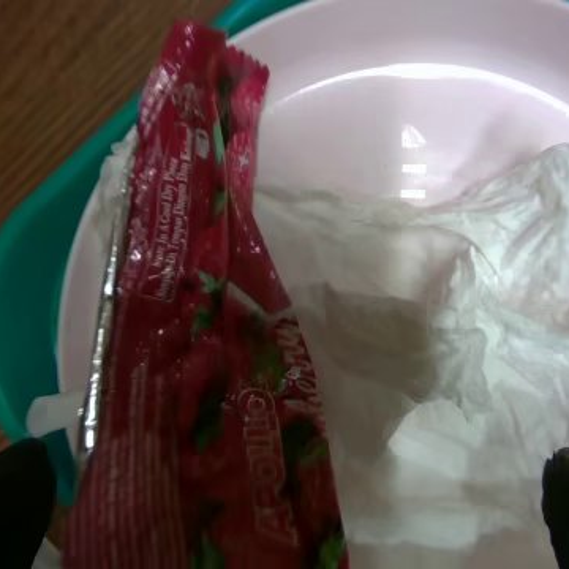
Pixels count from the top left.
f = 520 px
[request] Suppose a half-photo thumbnail must include the part of the plate at (x=429, y=89). Which half, left or right, should it show?
[reply] right
[request] Were the teal tray at (x=13, y=321) exchanged with an item placed at the very middle of the picture, in which direction, left or right, would the teal tray at (x=13, y=321) be carried?
[reply] right
[request] Which vertical edge of the frame is not the closest one to the plate at (x=429, y=89), left or right?
[reply] left
